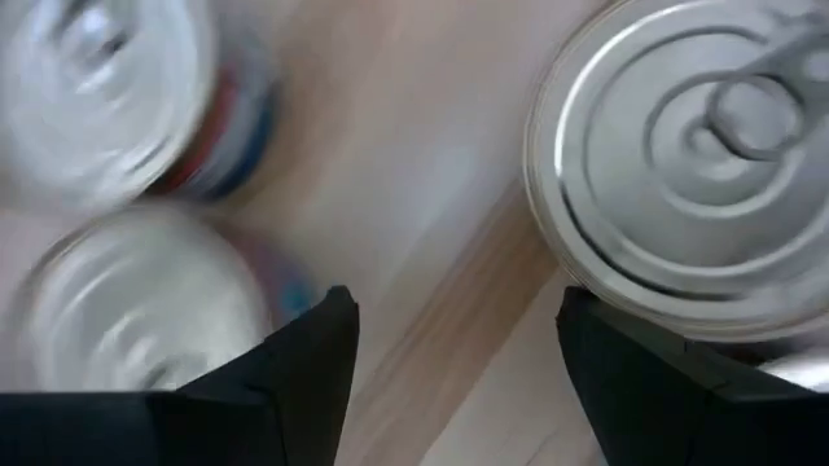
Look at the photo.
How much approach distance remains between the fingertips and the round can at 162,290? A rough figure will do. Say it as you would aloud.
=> Ten millimetres.
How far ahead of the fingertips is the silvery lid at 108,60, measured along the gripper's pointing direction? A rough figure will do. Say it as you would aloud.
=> Thirty millimetres.
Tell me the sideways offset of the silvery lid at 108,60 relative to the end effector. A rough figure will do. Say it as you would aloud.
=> Ninety-eight millimetres to the left.
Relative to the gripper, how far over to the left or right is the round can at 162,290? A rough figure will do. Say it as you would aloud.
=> Eighty-three millimetres to the left.
